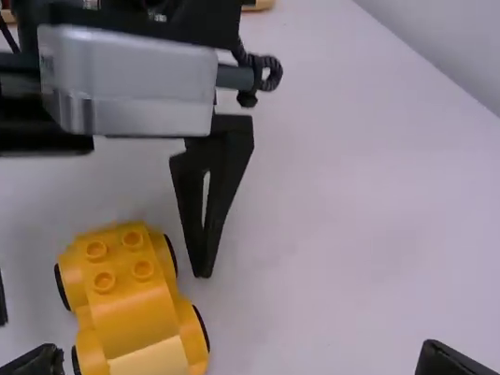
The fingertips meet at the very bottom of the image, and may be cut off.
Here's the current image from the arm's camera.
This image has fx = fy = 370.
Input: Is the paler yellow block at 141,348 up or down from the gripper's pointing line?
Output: down
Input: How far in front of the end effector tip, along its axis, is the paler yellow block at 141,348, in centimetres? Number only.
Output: 4.8
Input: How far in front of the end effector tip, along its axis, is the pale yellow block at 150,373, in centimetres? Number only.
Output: 4.4
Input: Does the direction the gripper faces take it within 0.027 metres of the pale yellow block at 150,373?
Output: No.
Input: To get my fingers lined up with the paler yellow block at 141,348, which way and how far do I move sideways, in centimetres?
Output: left 4.2
